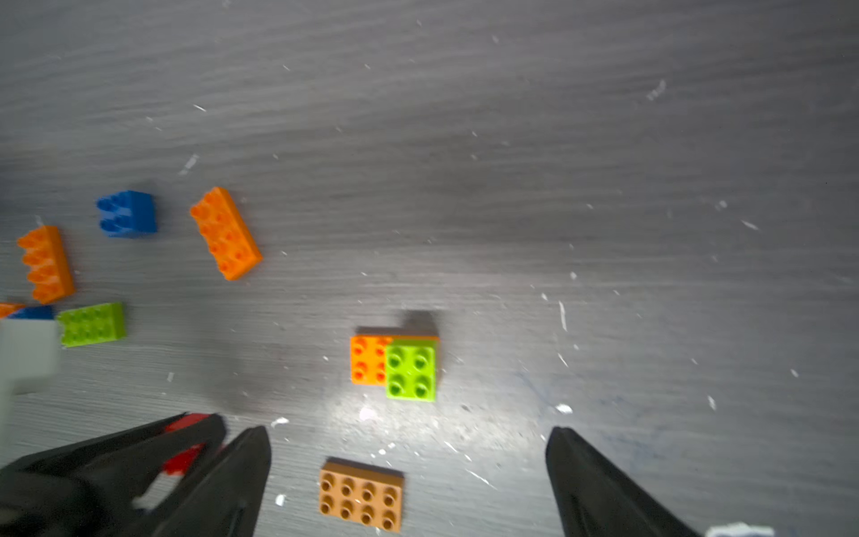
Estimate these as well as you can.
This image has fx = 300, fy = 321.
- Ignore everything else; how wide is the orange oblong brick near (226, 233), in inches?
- about 1.4 in
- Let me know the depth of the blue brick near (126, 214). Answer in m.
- about 0.245 m
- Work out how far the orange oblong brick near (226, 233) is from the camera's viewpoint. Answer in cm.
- about 23.3 cm
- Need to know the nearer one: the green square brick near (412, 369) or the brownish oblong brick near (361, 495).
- the green square brick
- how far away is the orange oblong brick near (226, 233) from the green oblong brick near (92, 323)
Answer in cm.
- about 17.1 cm
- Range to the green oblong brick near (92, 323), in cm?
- about 27.4 cm
